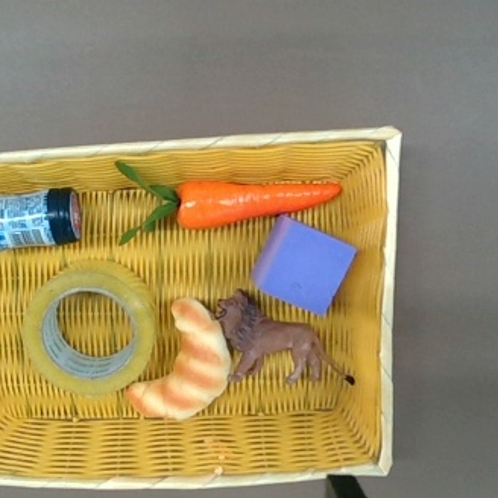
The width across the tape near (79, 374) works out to 108 mm.
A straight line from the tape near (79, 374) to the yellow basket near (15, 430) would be 99 mm long.
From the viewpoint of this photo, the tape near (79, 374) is 511 mm away.
